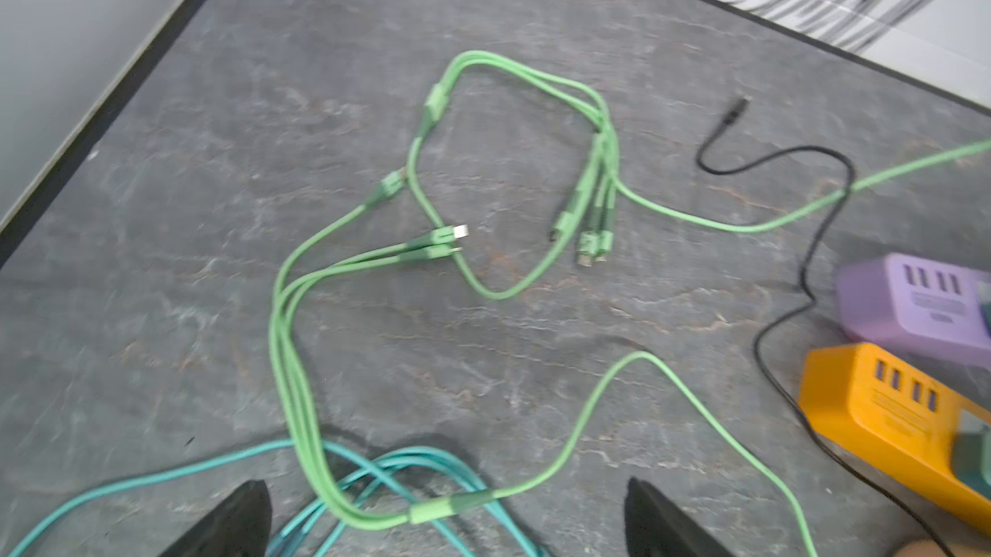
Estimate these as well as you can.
is the orange power strip at pixel [873, 405] on the gripper's right side
[1] Yes
[2] No

1

whats the distance to the purple power strip at pixel [892, 307] from the gripper fingers
[1] 31 centimeters
[2] 15 centimeters

1

If I'm looking through this camera, how far away is the orange power strip at pixel [873, 405]?
[1] 47 centimeters
[2] 14 centimeters
[3] 31 centimeters
[4] 21 centimeters

4

